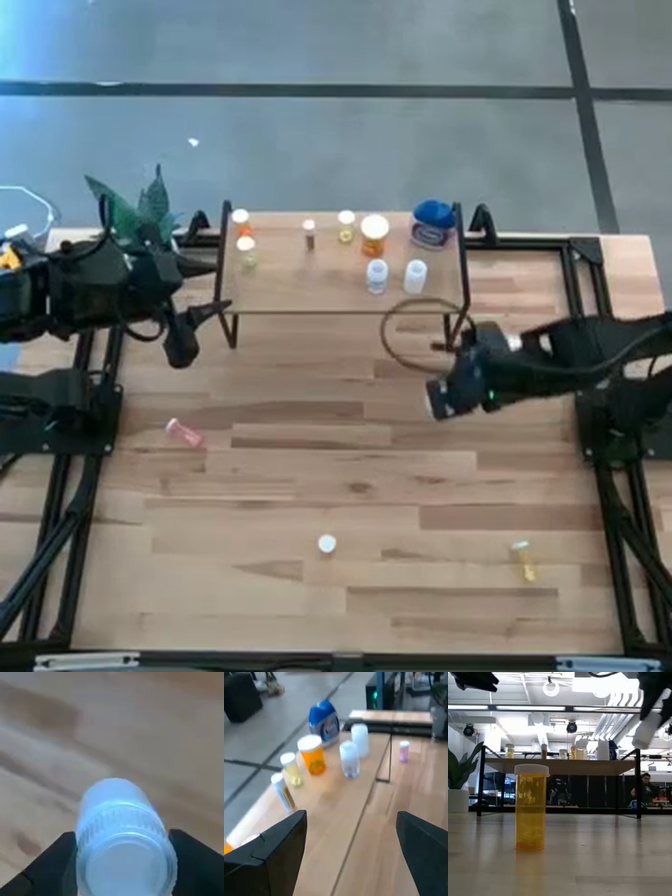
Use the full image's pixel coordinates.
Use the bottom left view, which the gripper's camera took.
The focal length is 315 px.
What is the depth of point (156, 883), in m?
0.092
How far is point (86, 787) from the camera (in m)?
0.306
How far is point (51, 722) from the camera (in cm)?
31.6
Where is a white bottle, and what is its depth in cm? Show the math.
Location: (123, 857)
Edges: (77, 847), (173, 847)
Span in pixels = 173 − 77 = 96 px
Physical span ≈ 2.8 cm
Distance = focal length × physical span / span in pixels = 315 × 2.8 / 96 = 9.2 cm
